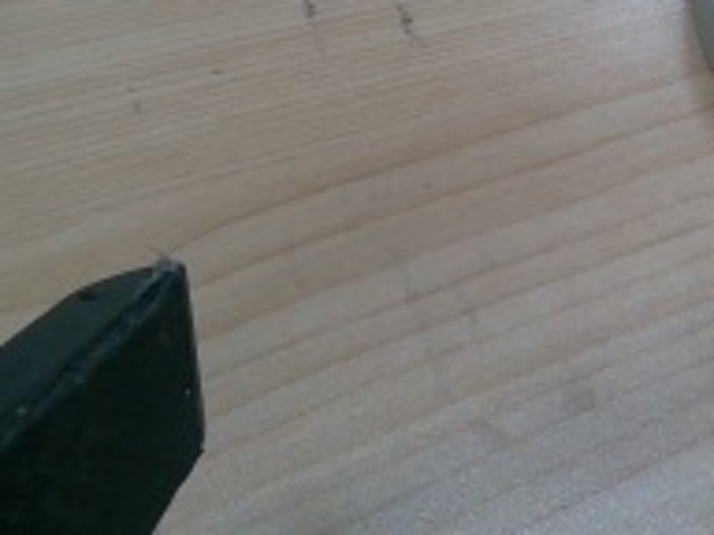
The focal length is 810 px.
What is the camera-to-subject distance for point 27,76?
0.645 feet

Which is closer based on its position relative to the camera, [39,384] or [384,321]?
[39,384]

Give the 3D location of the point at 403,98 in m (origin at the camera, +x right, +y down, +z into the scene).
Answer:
(0.011, -0.038, 0.180)

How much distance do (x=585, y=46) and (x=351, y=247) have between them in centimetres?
7.5

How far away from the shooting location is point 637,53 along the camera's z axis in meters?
0.18

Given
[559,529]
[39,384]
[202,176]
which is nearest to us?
[39,384]

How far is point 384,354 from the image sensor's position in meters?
0.15

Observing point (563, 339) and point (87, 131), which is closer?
point (563, 339)

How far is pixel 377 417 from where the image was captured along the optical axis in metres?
0.14

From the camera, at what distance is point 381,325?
0.492 ft

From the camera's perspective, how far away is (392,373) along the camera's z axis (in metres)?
0.14

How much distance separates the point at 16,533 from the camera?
0.223ft

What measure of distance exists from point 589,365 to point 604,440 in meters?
0.01

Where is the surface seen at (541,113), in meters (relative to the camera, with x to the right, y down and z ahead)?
(0.041, -0.034, 0.172)

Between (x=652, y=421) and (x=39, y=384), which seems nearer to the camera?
(x=39, y=384)

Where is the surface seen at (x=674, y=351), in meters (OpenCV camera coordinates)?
(0.057, 0.015, 0.138)

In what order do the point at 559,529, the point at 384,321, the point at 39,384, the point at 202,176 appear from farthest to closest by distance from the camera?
the point at 202,176 > the point at 384,321 > the point at 559,529 > the point at 39,384

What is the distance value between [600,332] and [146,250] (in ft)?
0.29

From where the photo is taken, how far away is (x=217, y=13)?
202 mm

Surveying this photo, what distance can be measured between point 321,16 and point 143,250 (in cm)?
7.3

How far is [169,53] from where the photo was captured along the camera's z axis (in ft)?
0.64
